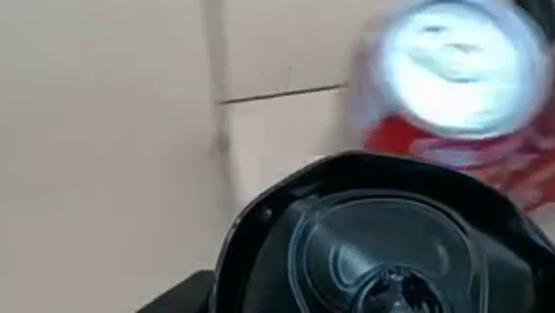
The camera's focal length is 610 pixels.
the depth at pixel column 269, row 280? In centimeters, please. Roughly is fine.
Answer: 9 centimeters
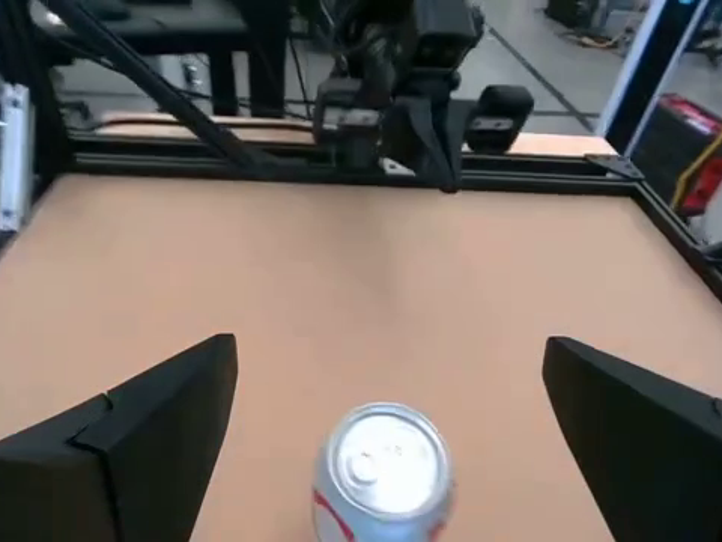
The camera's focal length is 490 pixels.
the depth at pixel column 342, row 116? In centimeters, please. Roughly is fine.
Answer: 42 centimeters
